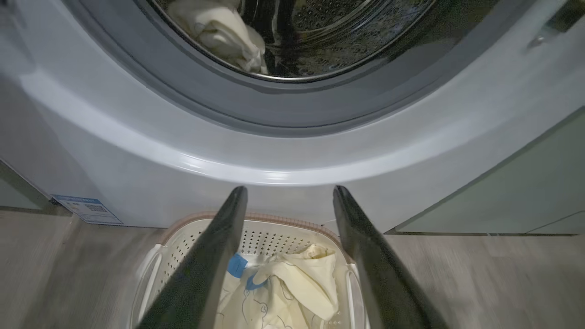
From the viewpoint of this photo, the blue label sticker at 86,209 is 35.1 centimetres away.
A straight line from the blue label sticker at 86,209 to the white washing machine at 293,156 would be 35.2 centimetres long.
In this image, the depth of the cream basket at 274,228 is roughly 37.2 centimetres.
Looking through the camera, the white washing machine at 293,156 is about 27.7 centimetres away.
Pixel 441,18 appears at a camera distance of 18.5 centimetres.
